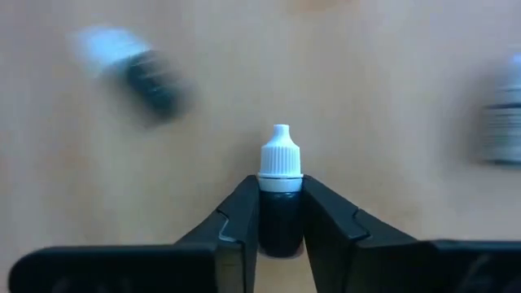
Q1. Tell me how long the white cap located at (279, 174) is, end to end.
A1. Approximately 23 mm.

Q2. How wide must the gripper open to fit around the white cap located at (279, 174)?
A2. Roughly 13 mm.

